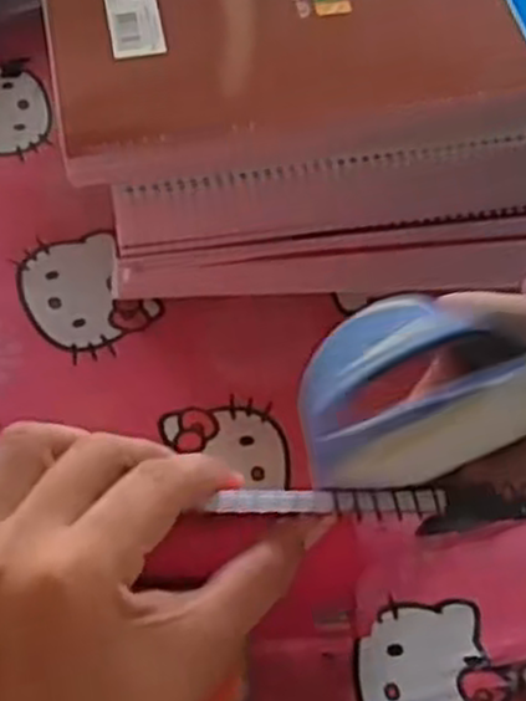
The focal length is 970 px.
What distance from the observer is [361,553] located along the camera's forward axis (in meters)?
0.509

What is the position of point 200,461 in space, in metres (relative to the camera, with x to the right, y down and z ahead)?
(-0.019, 0.034, 0.304)

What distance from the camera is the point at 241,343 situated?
577mm

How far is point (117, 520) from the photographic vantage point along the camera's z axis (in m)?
0.278

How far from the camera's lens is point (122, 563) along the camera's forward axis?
27.5 cm

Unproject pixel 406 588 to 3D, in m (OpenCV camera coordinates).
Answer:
(0.074, 0.122, 0.505)

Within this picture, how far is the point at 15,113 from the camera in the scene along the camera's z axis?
0.653 m

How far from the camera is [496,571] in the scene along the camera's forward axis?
51.4 centimetres

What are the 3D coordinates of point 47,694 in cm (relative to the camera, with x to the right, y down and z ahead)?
(-5.7, 9.2, 26.6)

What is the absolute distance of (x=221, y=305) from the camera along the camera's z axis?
1.931 feet

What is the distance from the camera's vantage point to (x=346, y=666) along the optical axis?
1.596 feet

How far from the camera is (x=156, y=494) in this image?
0.289 meters
